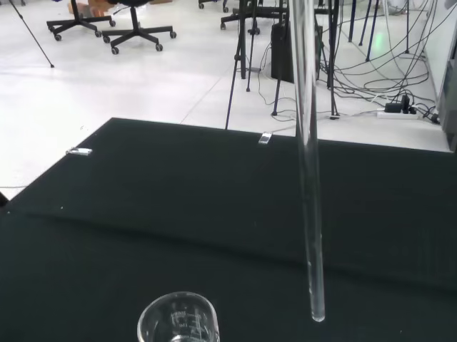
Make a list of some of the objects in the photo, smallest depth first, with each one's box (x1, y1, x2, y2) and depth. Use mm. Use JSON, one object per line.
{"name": "clear glass beaker", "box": [137, 291, 219, 342], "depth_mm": 411}
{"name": "white power strip", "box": [377, 112, 419, 120], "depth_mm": 2625}
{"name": "black computer tower", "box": [271, 23, 323, 83], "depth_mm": 2931}
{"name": "black office chair", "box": [46, 0, 116, 41], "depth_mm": 4101}

